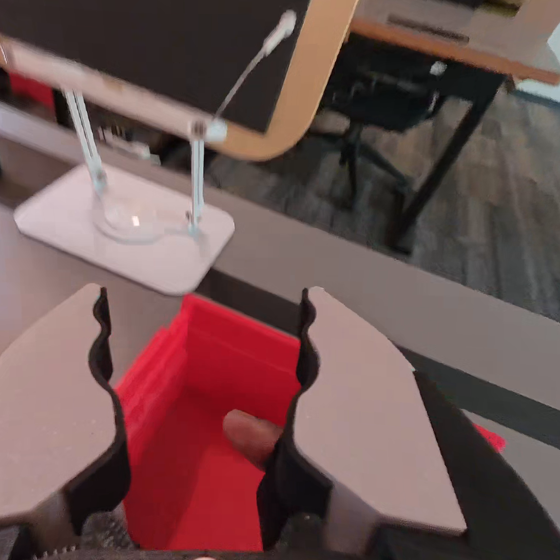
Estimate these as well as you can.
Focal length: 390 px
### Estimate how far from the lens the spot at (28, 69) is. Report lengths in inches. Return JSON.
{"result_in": 12.8}

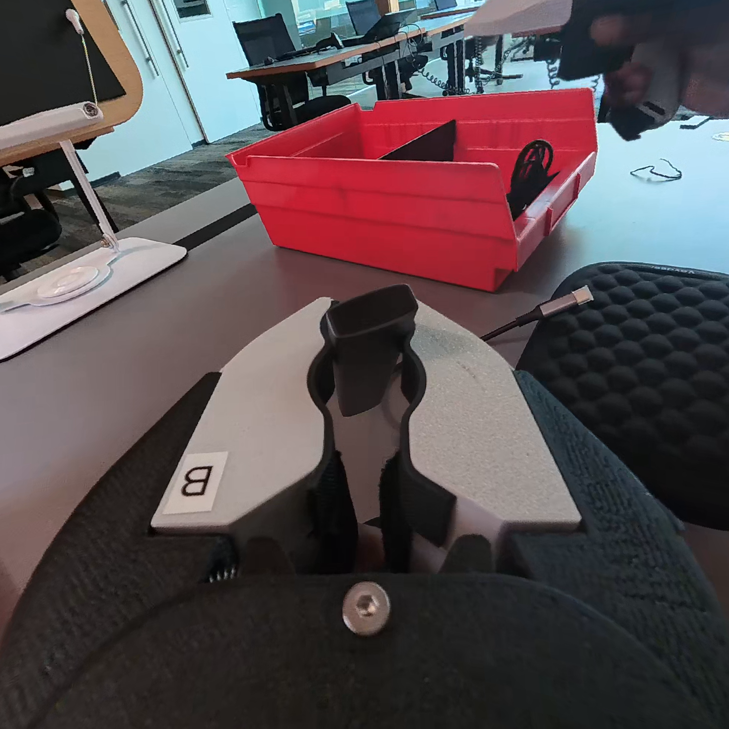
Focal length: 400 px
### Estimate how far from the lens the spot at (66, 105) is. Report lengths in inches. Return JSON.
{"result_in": 14.5}

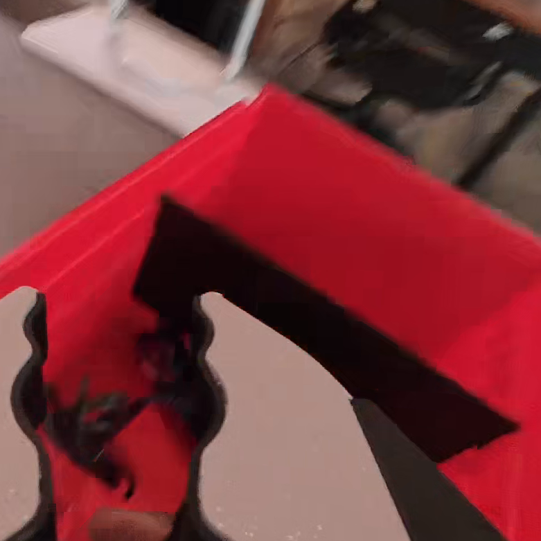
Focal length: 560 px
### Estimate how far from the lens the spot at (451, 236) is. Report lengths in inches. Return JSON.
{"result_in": 15.7}

